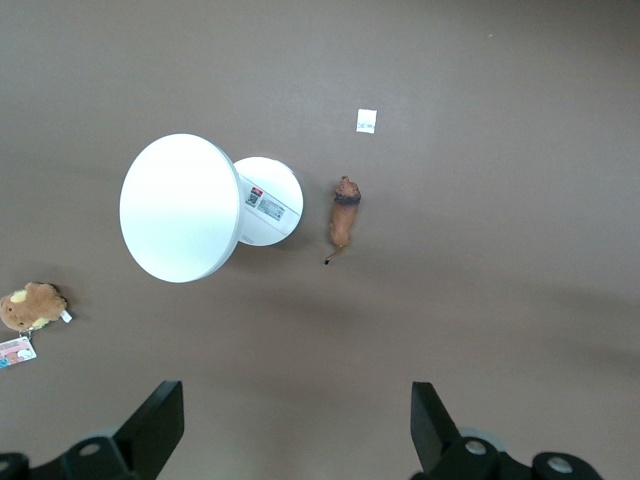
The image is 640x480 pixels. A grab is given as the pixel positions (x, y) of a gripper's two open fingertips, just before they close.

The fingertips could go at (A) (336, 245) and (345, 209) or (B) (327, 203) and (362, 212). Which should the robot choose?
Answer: B

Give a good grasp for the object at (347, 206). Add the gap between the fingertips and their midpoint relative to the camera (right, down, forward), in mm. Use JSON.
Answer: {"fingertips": [[325, 209], [363, 214]], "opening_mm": 50, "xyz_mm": [28, -41, 502]}

